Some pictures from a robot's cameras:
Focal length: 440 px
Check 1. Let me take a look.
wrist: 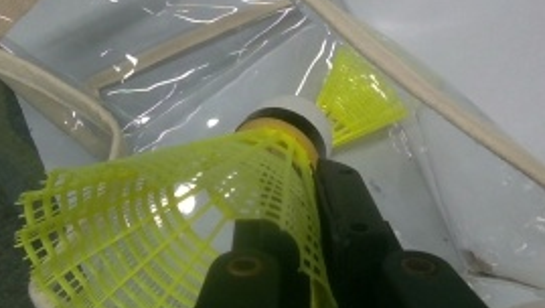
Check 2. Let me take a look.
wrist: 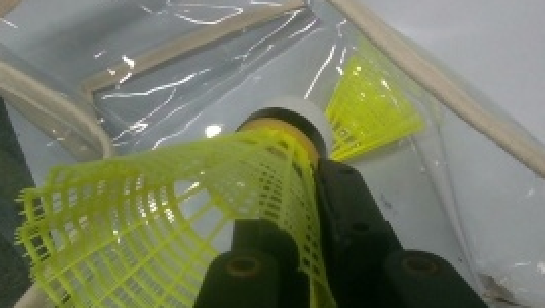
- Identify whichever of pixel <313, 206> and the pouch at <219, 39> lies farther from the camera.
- I think the pouch at <219, 39>.
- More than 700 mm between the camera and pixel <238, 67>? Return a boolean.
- False
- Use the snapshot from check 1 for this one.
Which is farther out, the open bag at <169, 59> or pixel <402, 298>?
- The open bag at <169, 59> lies farther out.
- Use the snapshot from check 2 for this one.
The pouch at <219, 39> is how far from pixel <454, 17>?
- About 172 mm apart.
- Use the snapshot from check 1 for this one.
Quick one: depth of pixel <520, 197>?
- Roughly 326 mm.
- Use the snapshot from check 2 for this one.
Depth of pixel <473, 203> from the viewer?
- Roughly 306 mm.
